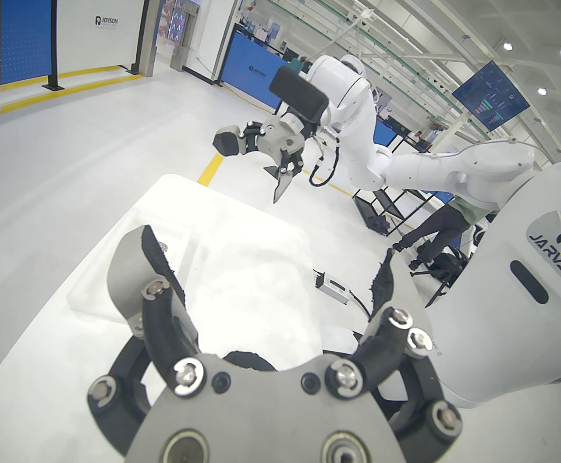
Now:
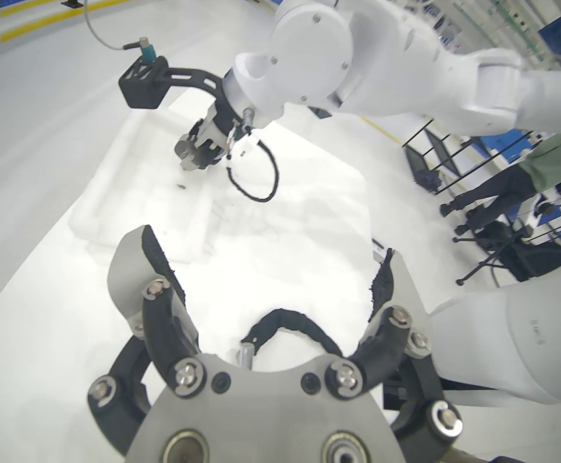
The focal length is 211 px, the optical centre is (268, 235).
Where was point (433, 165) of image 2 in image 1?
[380, 210]
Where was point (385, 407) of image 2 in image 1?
hidden
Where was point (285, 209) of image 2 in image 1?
[241, 268]
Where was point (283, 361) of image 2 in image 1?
hidden
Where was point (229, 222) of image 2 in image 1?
[194, 284]
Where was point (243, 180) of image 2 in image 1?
[205, 248]
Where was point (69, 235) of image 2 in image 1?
[64, 305]
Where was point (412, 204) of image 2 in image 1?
[367, 246]
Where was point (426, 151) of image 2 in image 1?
[373, 199]
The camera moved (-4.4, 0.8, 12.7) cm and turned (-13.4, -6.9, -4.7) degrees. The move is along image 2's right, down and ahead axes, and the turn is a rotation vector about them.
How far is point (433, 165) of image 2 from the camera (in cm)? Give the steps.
Match in image 1: (380, 210)
Lens distortion: too large to triangulate
Estimated depth ≈ 272.0 cm
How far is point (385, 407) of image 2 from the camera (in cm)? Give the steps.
Match in image 1: hidden, so can't triangulate
Estimated depth ≈ 64.7 cm
